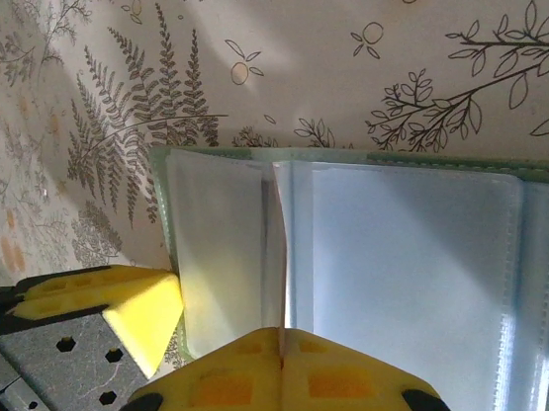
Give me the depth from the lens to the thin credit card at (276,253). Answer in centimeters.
12.6 cm
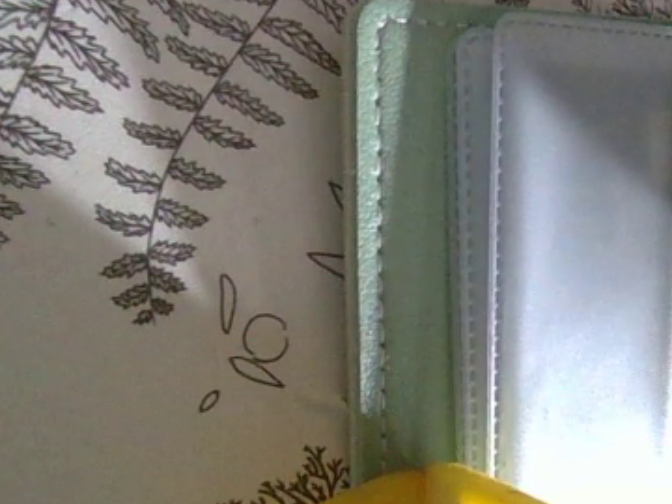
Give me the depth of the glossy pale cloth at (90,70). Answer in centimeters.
8.3 cm
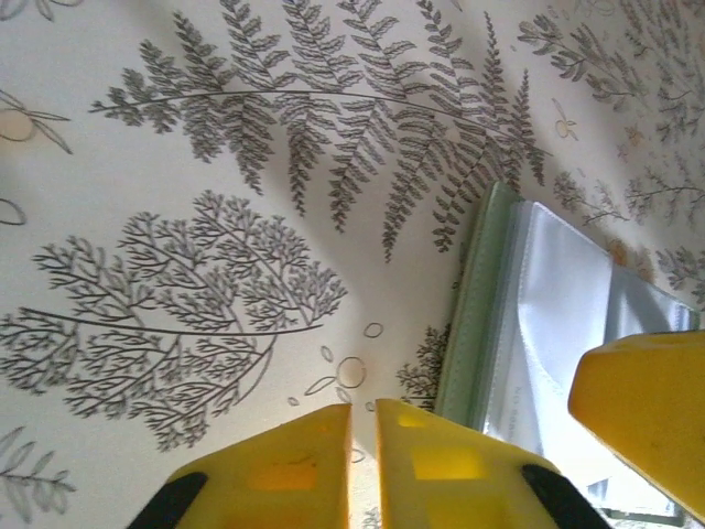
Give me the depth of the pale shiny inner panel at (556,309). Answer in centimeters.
16.4 cm
